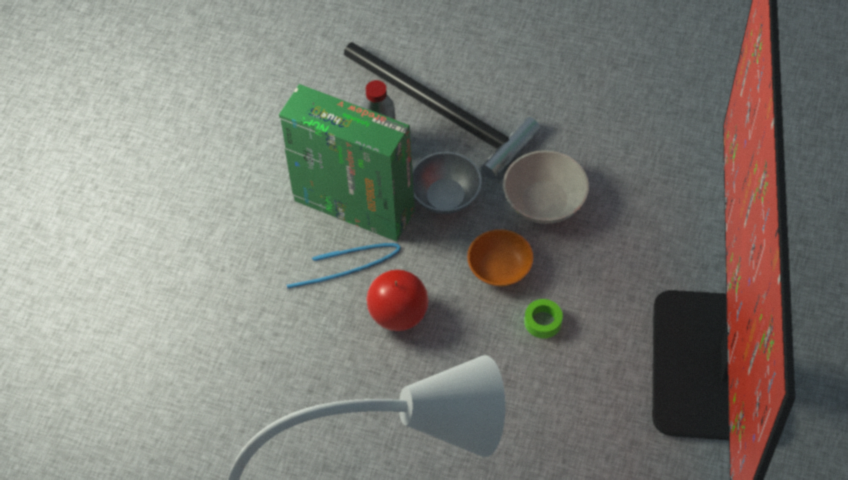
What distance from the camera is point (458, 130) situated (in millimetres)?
2281

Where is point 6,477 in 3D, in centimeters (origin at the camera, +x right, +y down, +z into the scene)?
(-54.4, 31.0, 199.5)

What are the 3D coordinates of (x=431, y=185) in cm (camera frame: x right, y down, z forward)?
(1.1, -7.9, 222.4)

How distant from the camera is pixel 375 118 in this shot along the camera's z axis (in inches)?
80.24

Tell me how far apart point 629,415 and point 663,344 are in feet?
0.37

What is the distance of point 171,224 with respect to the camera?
2204 millimetres

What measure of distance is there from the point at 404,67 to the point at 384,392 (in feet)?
1.83

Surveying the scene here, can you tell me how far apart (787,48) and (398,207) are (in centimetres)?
68.3

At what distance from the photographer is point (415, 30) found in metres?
2.39

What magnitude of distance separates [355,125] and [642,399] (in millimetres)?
527

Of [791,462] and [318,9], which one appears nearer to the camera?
[791,462]

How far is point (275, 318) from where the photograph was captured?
2114mm

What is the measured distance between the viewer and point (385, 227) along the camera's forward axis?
2158 mm

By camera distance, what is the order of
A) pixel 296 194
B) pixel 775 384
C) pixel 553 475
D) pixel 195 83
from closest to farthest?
pixel 775 384 < pixel 553 475 < pixel 296 194 < pixel 195 83

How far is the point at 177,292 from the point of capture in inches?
84.30

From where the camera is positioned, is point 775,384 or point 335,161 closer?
point 775,384

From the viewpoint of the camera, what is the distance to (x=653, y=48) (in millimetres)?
2357
